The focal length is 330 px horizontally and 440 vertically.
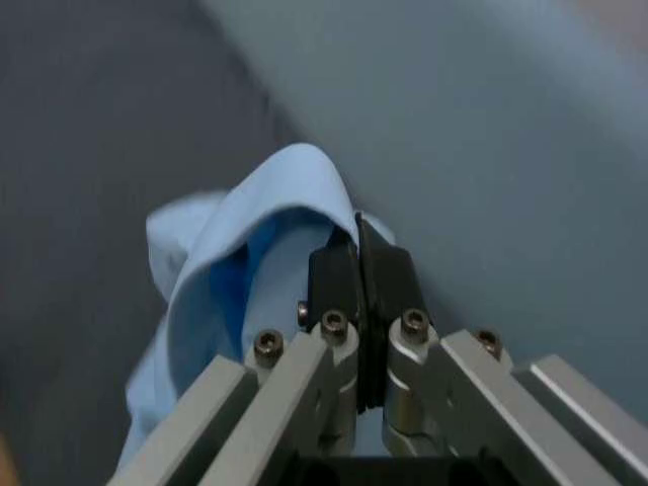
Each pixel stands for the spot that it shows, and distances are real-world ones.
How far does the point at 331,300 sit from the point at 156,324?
0.371m

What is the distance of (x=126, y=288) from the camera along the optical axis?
1.359 ft

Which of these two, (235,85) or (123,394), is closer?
(123,394)

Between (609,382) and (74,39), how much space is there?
0.951 metres

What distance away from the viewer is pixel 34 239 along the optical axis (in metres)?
0.410

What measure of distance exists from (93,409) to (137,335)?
71 mm

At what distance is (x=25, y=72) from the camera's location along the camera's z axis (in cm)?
50.5

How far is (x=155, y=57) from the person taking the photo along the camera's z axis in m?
0.607

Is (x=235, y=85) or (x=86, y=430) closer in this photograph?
(x=86, y=430)

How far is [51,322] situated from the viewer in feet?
1.238

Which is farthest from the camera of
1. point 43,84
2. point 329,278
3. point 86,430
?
point 43,84

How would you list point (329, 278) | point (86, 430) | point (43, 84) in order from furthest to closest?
point (43, 84) → point (86, 430) → point (329, 278)

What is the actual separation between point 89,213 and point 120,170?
6.8 cm

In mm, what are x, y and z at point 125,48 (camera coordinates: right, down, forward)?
(-357, -270, 593)

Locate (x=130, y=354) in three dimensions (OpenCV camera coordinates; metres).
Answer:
(-0.224, 0.096, 0.383)

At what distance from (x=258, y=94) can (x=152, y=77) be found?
192mm

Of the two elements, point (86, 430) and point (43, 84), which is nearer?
point (86, 430)

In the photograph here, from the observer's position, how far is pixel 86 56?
555mm

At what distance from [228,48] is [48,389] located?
1.835ft

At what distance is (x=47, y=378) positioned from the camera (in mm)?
355

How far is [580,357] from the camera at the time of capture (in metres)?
0.490

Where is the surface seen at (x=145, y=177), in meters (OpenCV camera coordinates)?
(-0.264, -0.077, 0.491)

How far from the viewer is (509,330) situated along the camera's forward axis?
54.4cm
